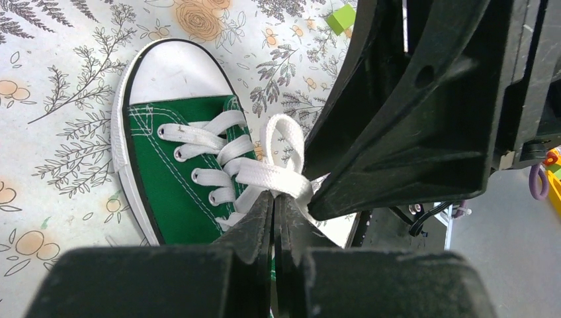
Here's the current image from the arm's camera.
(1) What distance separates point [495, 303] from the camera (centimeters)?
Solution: 36 centimeters
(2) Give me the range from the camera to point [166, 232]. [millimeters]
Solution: 166 millimeters
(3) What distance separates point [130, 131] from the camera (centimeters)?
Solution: 17 centimeters
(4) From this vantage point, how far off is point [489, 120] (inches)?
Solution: 4 inches
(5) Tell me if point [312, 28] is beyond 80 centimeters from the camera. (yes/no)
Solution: no
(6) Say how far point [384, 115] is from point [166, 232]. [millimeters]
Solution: 134 millimeters
